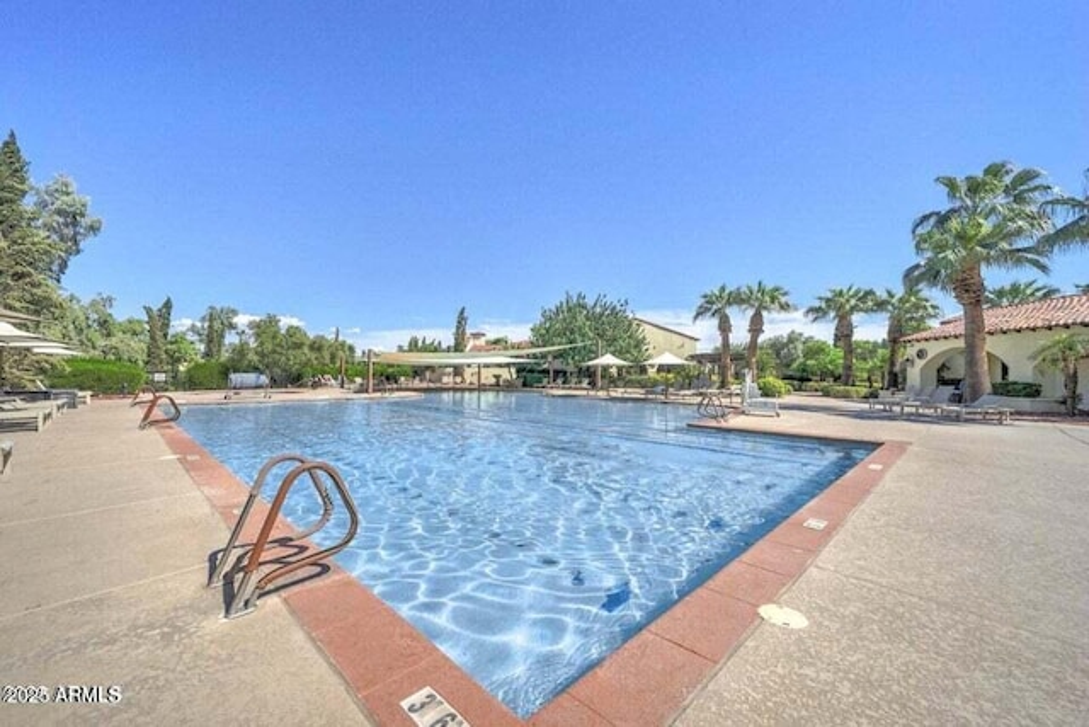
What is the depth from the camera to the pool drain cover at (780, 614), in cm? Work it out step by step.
Opposite edges: (757, 610), (809, 623)
True size parallel to the image plane ~ 29.0 cm
Size in the image = sqrt((809 - 757)**2 + (623 - 610)**2) = 54 px
Focal length ~ 440 px
Distance = focal length * true size / size in the image = 440 * 29.0 / 54 = 236.3 cm
